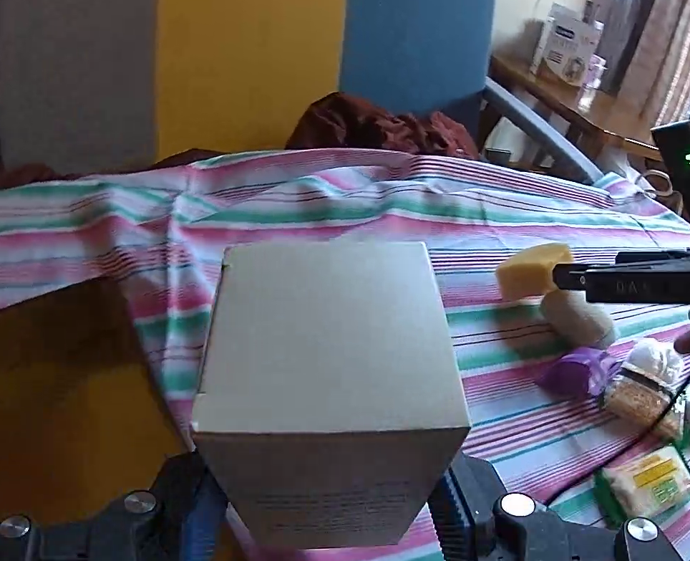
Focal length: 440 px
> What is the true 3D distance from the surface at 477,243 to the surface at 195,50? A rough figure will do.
672 mm
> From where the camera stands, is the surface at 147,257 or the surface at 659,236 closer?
the surface at 147,257
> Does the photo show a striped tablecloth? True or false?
true
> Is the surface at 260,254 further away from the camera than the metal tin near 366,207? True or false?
This photo doesn't show any metal tin.
